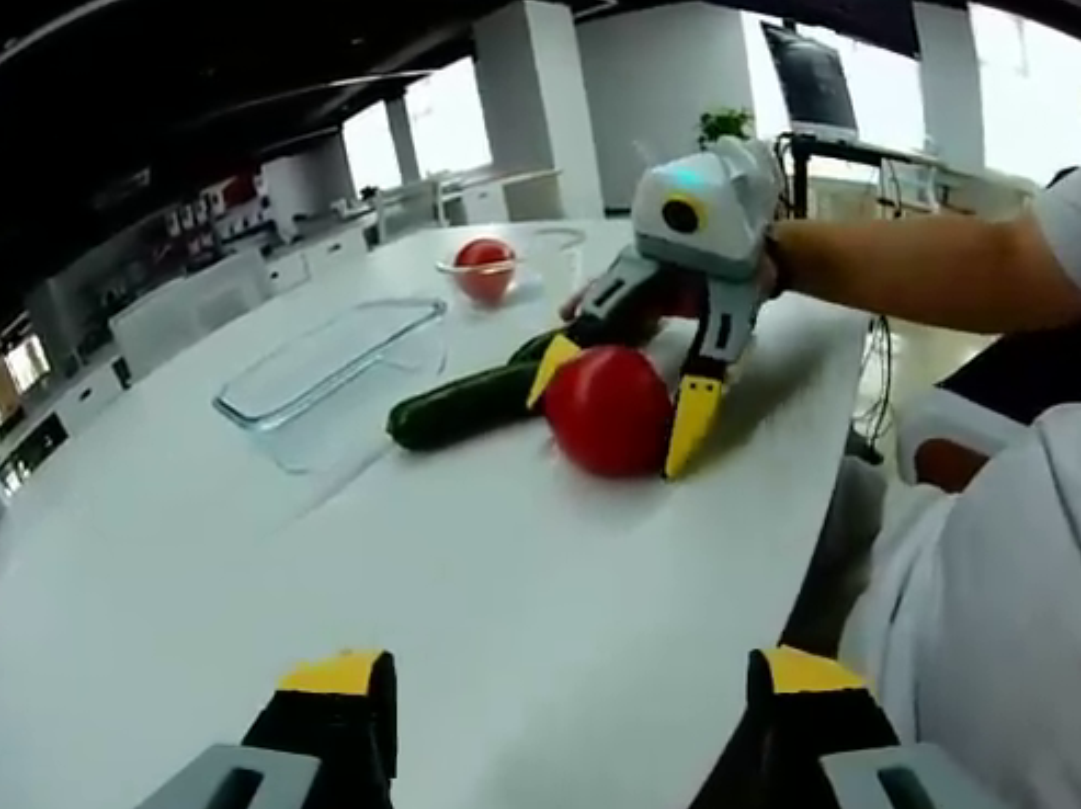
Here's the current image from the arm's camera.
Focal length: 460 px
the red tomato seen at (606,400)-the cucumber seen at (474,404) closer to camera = the red tomato
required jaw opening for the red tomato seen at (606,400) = 6.5 cm
